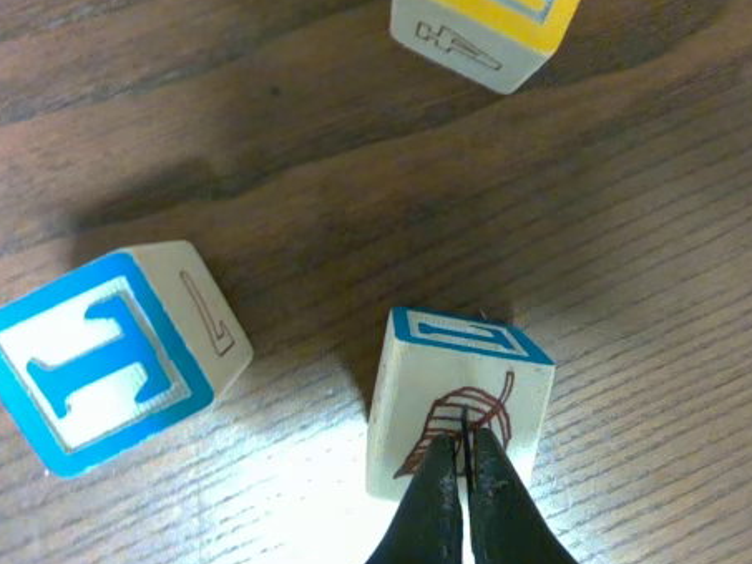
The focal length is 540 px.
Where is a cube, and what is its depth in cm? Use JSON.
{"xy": [110, 354], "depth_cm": 8.8}
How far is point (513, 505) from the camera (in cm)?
6.8
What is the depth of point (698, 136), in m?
0.129
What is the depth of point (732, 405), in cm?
13.8
